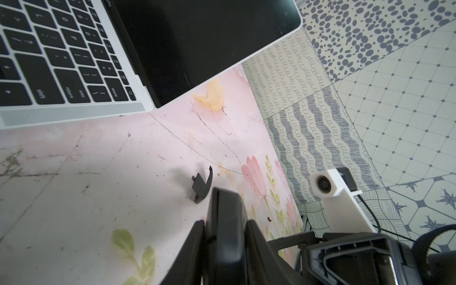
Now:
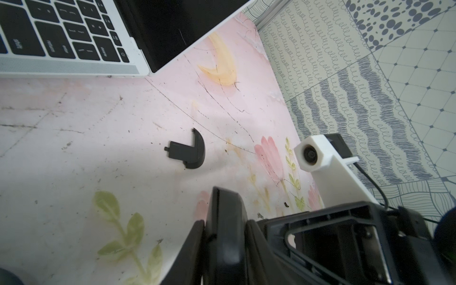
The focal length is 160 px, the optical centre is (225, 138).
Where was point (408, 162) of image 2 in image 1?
[362, 175]
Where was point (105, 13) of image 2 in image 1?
[113, 53]
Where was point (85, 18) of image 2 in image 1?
[97, 61]
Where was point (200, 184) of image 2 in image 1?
[199, 210]
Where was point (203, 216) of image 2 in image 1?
hidden
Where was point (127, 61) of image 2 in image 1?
[135, 99]
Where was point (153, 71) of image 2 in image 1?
[157, 107]
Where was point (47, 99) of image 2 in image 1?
[65, 144]
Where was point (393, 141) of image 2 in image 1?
[350, 157]
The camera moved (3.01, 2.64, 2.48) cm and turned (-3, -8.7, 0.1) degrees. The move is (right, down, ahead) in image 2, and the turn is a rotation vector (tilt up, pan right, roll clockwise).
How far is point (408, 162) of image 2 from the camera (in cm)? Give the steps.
Same point in image 1: (362, 175)
Lens distortion: small
With the camera's turn undone = (362, 175) rotated by (3, 8.7, -0.1) degrees = (409, 171)
Disparity in y = 171 - 162 = 9 px, too small to triangulate
Depth by eye ≈ 44.2 cm
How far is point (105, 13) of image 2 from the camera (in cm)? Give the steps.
Same point in image 1: (113, 53)
Lens distortion: small, but non-square pixels can throw off triangulation
Depth by eye ≈ 17.8 cm
